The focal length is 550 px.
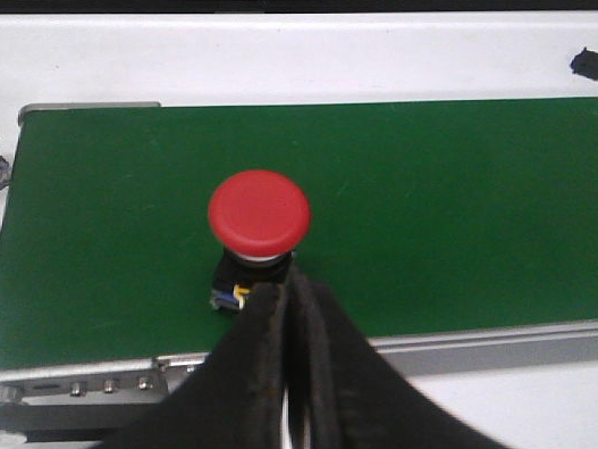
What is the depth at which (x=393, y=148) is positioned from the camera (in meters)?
0.325

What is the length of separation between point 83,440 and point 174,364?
0.188ft

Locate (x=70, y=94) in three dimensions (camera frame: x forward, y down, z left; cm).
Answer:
(40.7, -9.6, 16.9)

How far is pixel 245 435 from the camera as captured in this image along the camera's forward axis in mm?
65

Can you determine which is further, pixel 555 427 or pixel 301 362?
pixel 555 427

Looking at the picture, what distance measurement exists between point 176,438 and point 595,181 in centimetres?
32.6

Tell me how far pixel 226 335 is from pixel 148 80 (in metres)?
0.369

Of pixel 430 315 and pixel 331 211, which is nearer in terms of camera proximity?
pixel 430 315

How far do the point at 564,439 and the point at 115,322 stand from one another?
0.250 m

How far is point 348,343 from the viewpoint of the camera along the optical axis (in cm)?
9.0

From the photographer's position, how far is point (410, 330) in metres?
0.271

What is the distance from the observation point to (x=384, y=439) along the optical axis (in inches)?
2.57

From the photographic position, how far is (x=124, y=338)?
0.253m

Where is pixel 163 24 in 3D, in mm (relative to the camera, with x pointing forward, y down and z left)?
(457, -167, 113)

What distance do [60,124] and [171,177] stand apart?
0.239 ft

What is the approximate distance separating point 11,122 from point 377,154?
25.9 cm

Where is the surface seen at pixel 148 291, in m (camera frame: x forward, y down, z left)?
(0.265, 0.032, 0.072)

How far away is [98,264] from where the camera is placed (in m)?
0.270

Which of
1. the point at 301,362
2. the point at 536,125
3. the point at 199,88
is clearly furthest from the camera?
the point at 199,88

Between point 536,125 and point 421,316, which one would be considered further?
point 536,125

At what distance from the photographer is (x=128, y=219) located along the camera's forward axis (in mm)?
284

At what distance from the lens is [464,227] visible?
0.303 m

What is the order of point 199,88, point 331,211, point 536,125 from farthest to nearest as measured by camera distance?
point 199,88
point 536,125
point 331,211
